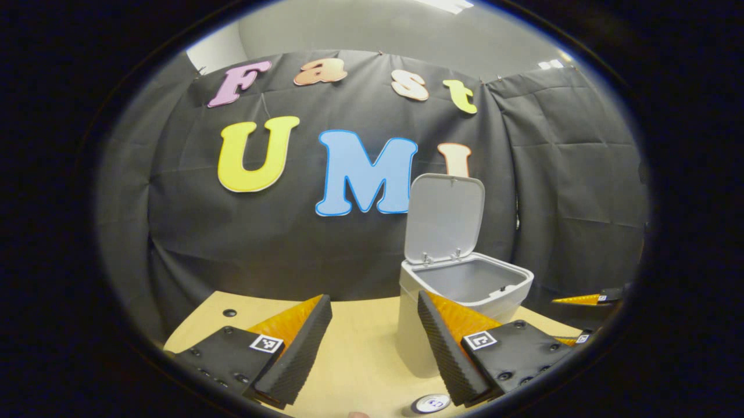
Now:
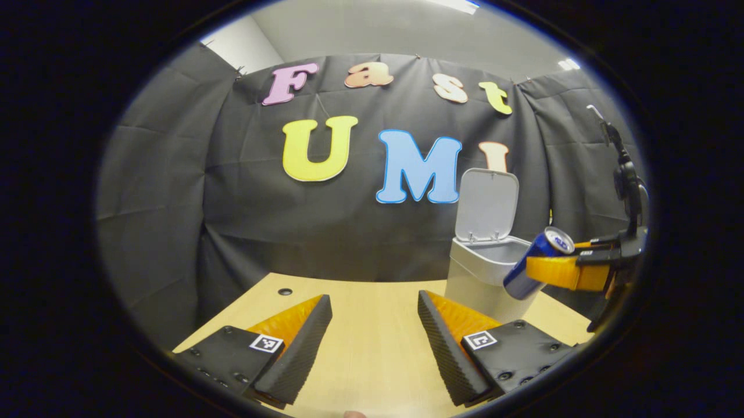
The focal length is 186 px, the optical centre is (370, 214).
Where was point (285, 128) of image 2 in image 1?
[223, 131]
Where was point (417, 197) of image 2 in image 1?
[364, 208]
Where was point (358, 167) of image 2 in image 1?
[298, 174]
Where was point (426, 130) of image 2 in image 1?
[376, 130]
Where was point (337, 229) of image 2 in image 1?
[275, 245]
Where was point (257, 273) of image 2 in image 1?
[203, 292]
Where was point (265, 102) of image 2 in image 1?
[210, 104]
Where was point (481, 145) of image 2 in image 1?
[440, 147]
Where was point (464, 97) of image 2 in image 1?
[424, 95]
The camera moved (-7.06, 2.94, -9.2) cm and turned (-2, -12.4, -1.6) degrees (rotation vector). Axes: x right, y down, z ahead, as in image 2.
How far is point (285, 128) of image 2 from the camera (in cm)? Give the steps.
Match in image 1: (223, 131)
Lens distortion: too large to triangulate
Estimated depth ≈ 70.8 cm
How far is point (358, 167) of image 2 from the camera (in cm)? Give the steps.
Match in image 1: (298, 174)
Lens distortion: too large to triangulate
Estimated depth ≈ 72.2 cm
